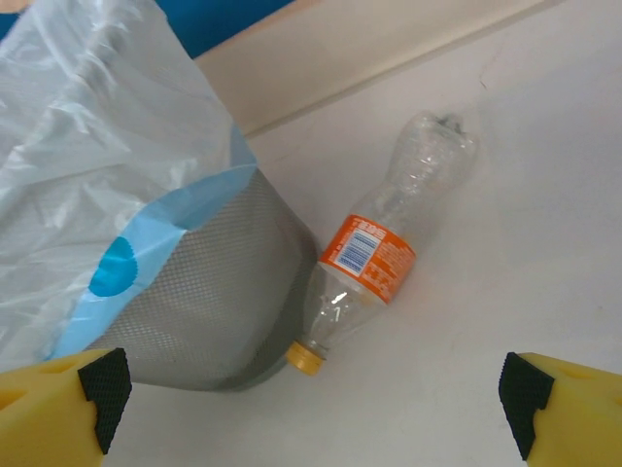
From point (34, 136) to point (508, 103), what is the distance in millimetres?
402

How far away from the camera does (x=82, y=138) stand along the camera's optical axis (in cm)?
15.6

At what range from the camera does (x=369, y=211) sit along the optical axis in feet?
1.069

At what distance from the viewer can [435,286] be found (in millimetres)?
331

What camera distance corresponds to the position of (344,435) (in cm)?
30.8

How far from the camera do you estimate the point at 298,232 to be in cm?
38.5

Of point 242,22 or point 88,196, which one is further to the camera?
point 242,22

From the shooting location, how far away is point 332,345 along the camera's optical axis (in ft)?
1.072

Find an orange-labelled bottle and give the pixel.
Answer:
(374, 259)

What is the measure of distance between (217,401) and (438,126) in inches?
13.40

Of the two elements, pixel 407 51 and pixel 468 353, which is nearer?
pixel 468 353

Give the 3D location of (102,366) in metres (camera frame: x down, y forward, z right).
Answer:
(0.030, 0.084, -0.046)

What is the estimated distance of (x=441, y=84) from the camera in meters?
0.442

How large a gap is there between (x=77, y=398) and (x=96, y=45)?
0.158 metres

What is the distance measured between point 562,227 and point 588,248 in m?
0.025

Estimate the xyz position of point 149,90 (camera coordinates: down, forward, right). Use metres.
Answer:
(-0.070, 0.187, -0.079)

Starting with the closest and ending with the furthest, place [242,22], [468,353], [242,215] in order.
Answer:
1. [242,215]
2. [468,353]
3. [242,22]

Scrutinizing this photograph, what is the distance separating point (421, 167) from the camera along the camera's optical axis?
336mm
